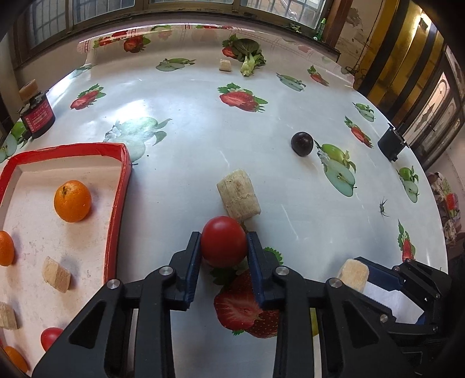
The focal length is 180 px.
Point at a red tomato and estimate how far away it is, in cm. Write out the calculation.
Position in the image: (223, 242)
Edges: (200, 245), (246, 238)
Apparent size = sqrt((246 - 200)^2 + (245 - 238)^2) = 47 px
Physical size ≈ 2.9 cm
Distance from the camera = focal length * physical size / apparent size = 180 * 2.9 / 47 = 11.1 cm
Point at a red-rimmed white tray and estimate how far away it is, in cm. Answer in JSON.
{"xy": [84, 246], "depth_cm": 10.8}
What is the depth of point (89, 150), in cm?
12.9
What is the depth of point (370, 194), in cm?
19.4
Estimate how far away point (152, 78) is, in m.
0.26
